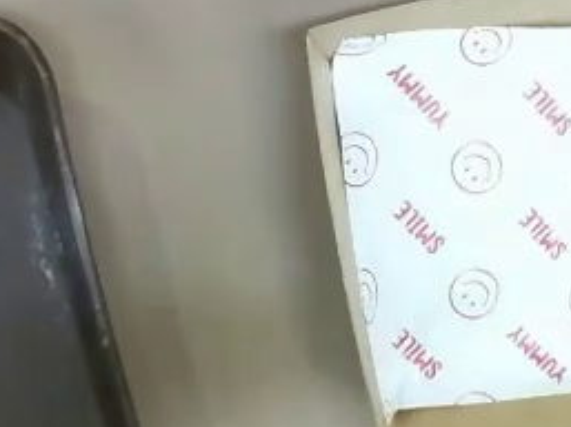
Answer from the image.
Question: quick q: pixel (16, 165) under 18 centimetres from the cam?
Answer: no

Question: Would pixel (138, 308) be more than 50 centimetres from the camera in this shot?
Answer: no

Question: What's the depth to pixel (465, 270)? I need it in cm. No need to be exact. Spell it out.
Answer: twenty-seven centimetres

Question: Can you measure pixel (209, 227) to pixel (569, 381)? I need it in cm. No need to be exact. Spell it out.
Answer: fourteen centimetres

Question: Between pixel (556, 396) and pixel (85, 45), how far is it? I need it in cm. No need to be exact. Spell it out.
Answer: twenty centimetres

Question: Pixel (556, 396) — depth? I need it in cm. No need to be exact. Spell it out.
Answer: twenty-seven centimetres

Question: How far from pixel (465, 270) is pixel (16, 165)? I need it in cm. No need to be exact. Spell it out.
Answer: sixteen centimetres

